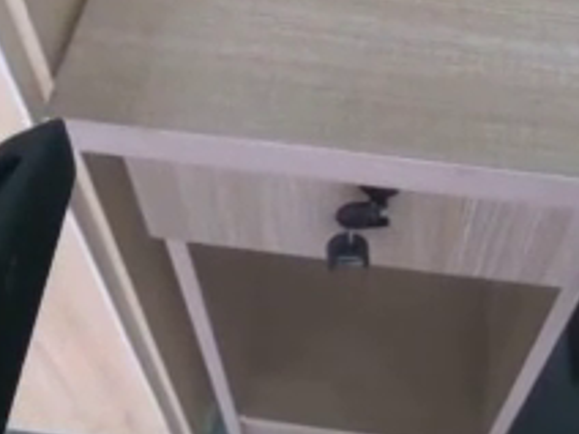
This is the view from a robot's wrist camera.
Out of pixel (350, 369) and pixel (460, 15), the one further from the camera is pixel (350, 369).
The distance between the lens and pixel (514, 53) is 47.6 cm.
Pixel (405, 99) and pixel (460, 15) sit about 6.8 cm from each other.
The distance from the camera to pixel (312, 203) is 50.1 cm.
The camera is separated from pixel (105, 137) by 46.3 cm.
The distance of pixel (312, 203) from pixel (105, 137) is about 11.7 cm.
